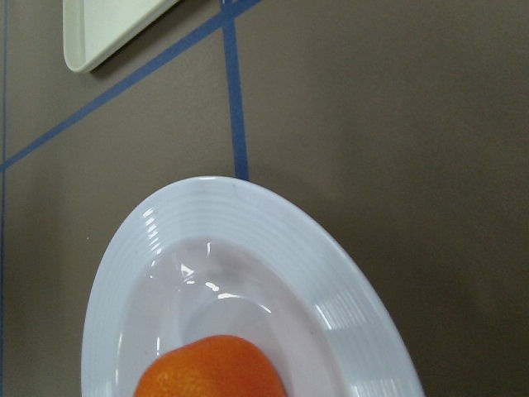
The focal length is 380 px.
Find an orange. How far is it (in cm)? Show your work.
Position in the image: (219, 365)
Edges: (150, 365), (272, 365)
Apparent size = 272 - 150 = 122 px
Real size ≈ 5.9 cm
Distance from the camera = focal length · real size / apparent size = 380 · 5.9 / 122 = 18.4 cm
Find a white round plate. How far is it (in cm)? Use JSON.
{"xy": [216, 255], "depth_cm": 19.5}
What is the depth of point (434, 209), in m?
0.153
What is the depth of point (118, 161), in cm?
30.7
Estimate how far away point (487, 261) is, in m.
0.140
